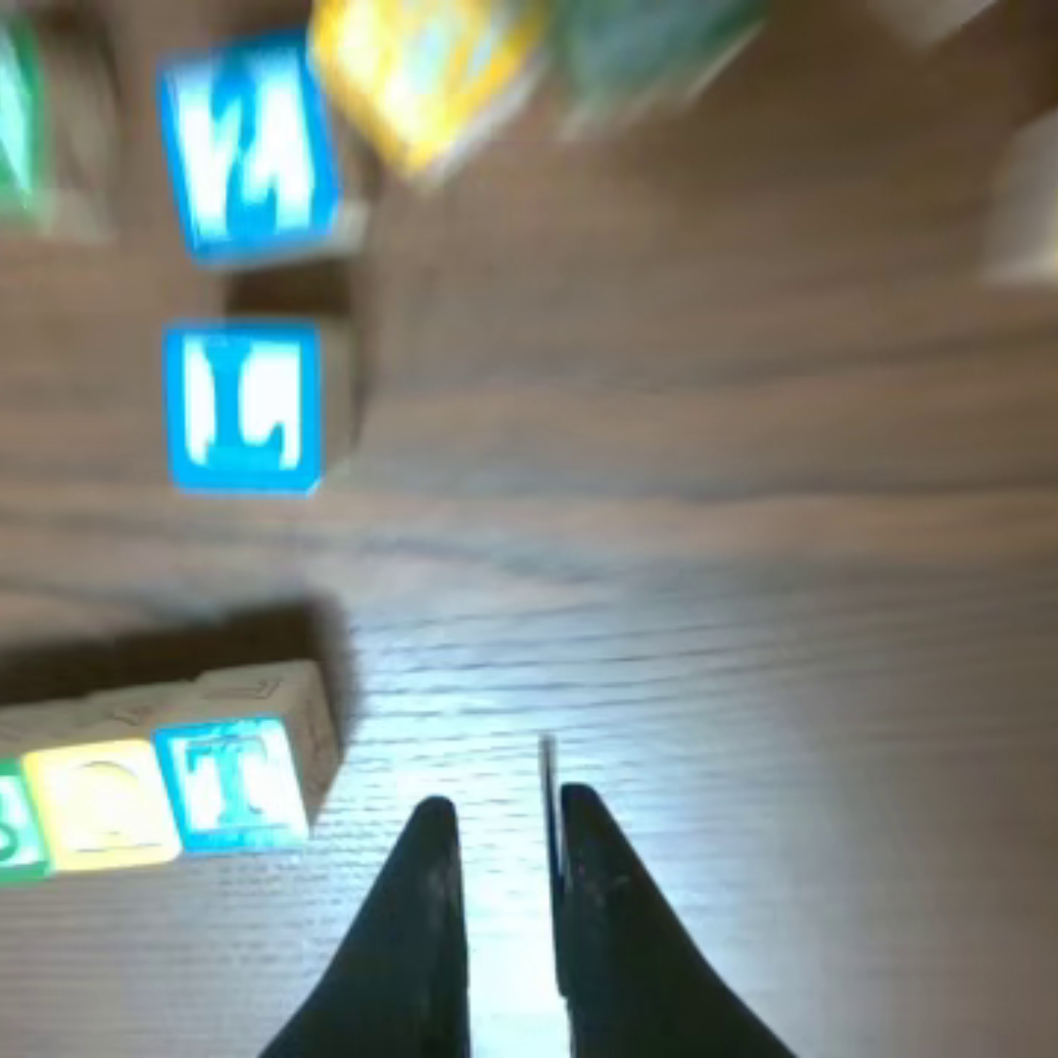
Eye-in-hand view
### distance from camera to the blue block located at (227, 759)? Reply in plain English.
The blue block located at (227, 759) sits 20.5cm from the camera.

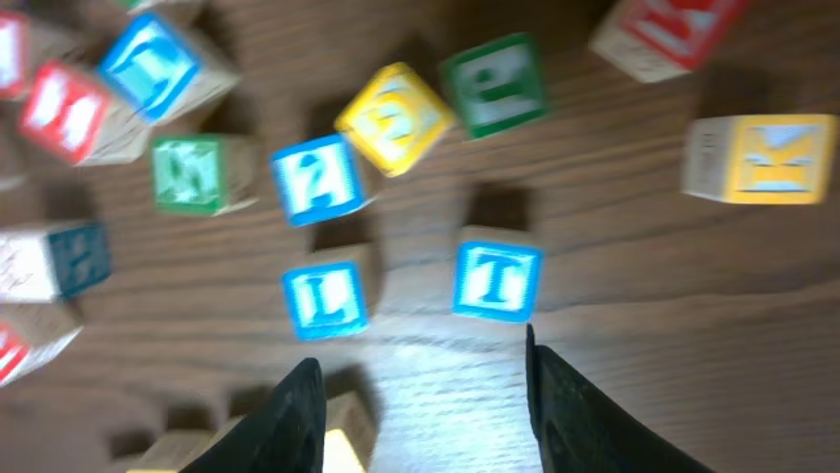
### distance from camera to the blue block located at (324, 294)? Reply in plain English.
The blue block located at (324, 294) sits 17.3cm from the camera.

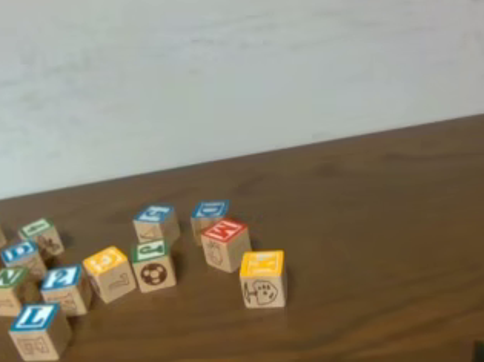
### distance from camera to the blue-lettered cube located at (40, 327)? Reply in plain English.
The blue-lettered cube located at (40, 327) sits 35.0cm from the camera.

